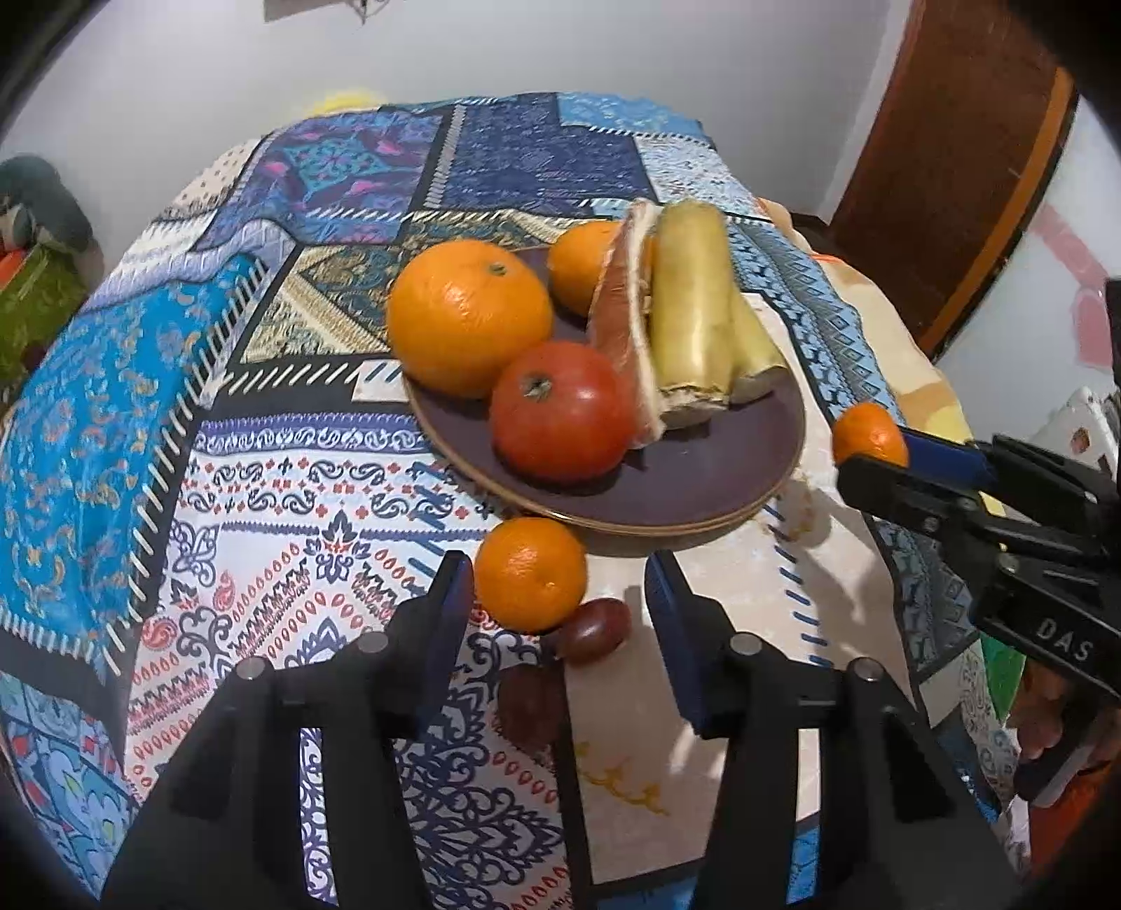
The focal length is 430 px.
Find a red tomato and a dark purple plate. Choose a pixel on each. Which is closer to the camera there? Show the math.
Red tomato: pixel (561, 411), depth ≈ 12.9 cm
Dark purple plate: pixel (701, 484), depth ≈ 16.8 cm
Depths: 12.9 < 16.8
Answer: red tomato
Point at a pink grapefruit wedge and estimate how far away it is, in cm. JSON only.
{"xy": [624, 309], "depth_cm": 16.1}
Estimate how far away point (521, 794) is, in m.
0.102
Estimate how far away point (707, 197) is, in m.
0.362
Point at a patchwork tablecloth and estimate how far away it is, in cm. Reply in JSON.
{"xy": [281, 456], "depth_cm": 15.7}
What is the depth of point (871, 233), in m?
1.429
